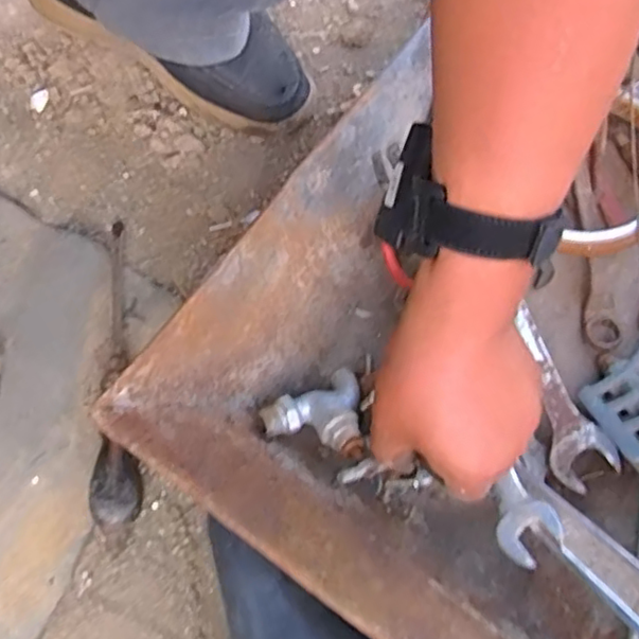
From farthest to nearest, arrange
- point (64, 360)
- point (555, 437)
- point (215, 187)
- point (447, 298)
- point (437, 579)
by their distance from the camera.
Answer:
point (215, 187), point (64, 360), point (555, 437), point (437, 579), point (447, 298)

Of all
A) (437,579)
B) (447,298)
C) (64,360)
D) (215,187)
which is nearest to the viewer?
(447,298)

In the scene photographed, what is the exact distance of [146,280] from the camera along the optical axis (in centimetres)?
53.0

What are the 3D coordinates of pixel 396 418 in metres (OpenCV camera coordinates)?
(0.041, 0.052, 0.362)

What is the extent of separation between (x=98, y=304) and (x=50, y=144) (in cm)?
16.3

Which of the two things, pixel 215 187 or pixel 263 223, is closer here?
pixel 263 223

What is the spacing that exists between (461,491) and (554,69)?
220 millimetres

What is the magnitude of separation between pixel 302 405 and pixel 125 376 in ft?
0.399

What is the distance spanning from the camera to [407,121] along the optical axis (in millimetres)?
497

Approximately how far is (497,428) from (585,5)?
20.2cm

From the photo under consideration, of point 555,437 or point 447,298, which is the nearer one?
point 447,298

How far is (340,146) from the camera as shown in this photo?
45.6cm

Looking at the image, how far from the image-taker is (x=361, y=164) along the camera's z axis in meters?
0.478

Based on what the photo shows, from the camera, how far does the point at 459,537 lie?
0.460 metres

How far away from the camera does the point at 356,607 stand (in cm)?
34.6

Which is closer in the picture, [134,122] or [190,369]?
[190,369]

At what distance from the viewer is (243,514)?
0.365 meters

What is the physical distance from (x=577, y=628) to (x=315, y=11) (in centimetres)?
55.1

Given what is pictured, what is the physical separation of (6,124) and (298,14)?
0.284 m

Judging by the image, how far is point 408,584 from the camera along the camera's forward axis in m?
0.386

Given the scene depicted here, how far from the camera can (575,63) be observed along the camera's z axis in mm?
258

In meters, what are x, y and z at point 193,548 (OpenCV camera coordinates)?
(-0.084, 0.153, 0.460)

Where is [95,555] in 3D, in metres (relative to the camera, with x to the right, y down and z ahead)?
(-0.148, 0.156, 0.458)
